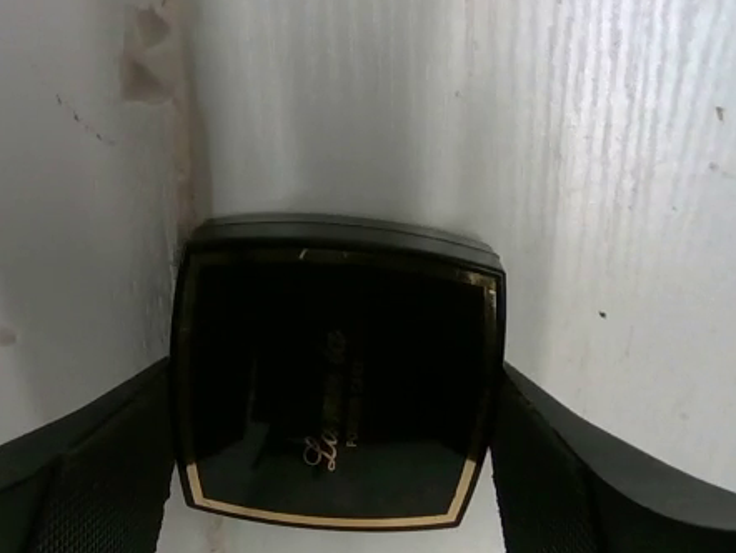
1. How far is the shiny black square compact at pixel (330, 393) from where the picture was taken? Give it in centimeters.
About 13.2 centimeters.
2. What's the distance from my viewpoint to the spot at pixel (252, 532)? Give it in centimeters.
I'd estimate 17.1 centimeters.
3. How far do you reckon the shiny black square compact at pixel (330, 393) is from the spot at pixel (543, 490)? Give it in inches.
I'd say 2.4 inches.
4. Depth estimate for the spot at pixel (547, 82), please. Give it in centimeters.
It's roughly 13.0 centimeters from the lens.
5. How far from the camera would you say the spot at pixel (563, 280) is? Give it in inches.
It's 5.7 inches away.
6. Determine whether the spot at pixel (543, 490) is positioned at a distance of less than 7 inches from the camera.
Yes
